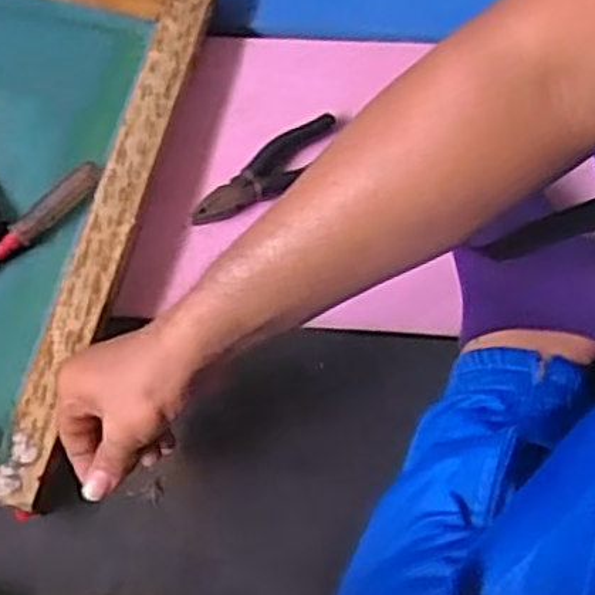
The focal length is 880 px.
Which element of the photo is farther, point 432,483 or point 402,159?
point 432,483

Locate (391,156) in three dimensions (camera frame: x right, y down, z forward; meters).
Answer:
(0.047, -0.071, 0.450)

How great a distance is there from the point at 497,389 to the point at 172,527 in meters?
0.25

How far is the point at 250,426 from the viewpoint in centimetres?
65.1

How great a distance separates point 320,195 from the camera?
46.9cm

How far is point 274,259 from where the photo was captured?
0.48 meters

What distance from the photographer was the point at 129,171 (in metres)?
0.68

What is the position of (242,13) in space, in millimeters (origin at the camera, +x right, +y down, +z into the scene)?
(-51, -260, 809)

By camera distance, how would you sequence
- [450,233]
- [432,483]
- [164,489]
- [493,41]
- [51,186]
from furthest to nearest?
[51,186]
[164,489]
[432,483]
[450,233]
[493,41]

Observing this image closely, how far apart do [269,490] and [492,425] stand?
0.566ft

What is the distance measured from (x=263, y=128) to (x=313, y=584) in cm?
36.6

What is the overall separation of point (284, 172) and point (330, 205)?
0.25 meters

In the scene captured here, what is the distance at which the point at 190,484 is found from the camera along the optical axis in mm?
635

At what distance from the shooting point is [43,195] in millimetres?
691

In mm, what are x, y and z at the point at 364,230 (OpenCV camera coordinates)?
(35, -35, 467)

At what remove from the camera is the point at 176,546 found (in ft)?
2.03

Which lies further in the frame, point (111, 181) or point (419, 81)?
point (111, 181)

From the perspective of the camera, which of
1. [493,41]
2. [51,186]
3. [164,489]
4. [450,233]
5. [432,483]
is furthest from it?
[51,186]

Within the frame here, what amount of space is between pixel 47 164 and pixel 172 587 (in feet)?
1.15

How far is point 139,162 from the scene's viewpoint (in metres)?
0.68

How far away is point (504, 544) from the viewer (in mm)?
511

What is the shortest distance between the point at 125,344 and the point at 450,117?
229mm
